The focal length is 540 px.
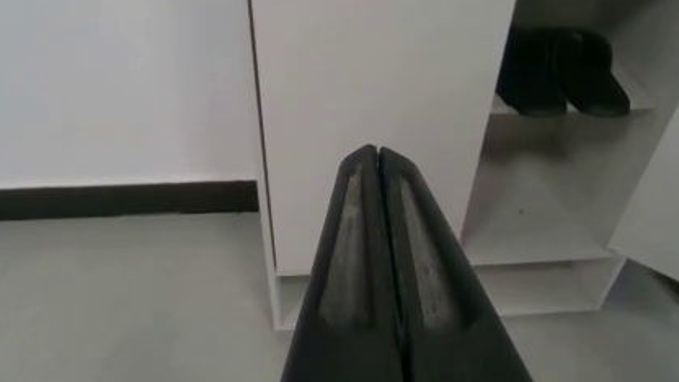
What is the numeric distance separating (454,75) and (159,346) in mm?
522

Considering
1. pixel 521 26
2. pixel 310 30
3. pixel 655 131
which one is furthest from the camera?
pixel 521 26

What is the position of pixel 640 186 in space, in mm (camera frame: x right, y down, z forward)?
(354, -5, 629)

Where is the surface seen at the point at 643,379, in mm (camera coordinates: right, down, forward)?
(399, 247, 699)

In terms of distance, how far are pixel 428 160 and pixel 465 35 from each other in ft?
0.461

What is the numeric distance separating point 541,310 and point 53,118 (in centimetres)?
75.4

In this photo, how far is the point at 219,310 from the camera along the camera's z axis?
0.763 m

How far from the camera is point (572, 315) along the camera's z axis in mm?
776

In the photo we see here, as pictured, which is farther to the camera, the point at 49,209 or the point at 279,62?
the point at 49,209

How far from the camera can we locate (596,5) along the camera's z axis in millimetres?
731

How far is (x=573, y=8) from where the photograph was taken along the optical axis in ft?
2.422

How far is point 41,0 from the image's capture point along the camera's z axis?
65.5cm

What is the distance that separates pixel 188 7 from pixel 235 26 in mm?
64

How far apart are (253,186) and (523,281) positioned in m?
0.444

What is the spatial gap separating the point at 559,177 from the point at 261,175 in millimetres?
480

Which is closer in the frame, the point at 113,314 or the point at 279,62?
the point at 279,62

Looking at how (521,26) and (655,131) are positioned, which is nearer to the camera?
(655,131)

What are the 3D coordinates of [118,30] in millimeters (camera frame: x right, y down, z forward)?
(-289, -210, 690)

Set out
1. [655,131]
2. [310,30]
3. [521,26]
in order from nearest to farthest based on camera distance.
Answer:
1. [310,30]
2. [655,131]
3. [521,26]

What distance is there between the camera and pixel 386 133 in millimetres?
538

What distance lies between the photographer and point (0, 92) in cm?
73.3

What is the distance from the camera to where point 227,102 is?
2.549ft

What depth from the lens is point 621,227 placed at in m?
0.670
